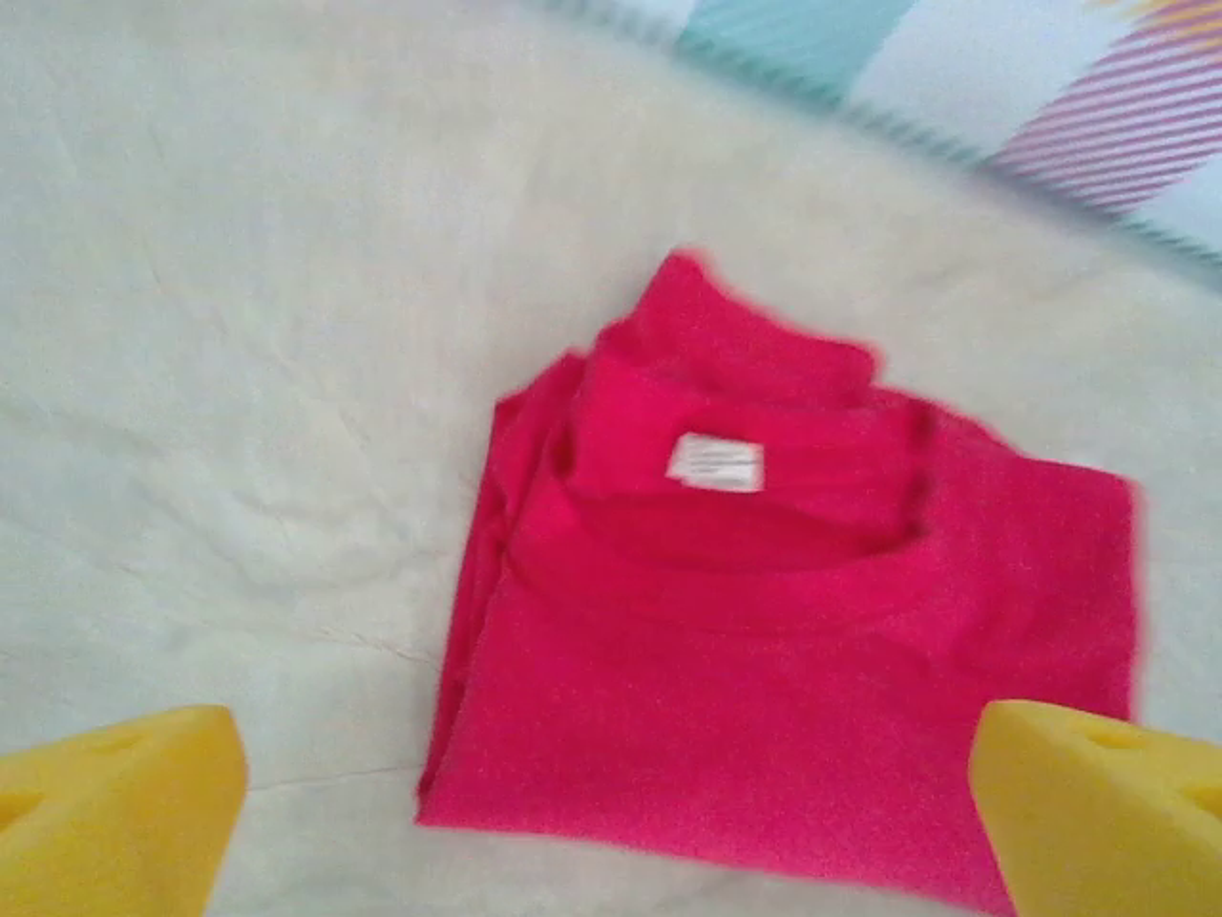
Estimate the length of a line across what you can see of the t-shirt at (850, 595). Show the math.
True span ≈ 23.7 cm
Opposite edges: (471, 522), (1137, 651)
Span in pixels = sqrt((1137 - 471)^2 + (651 - 522)^2) = 678 px
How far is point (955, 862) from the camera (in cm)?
23.2
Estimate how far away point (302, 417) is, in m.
0.260
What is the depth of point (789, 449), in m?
0.250
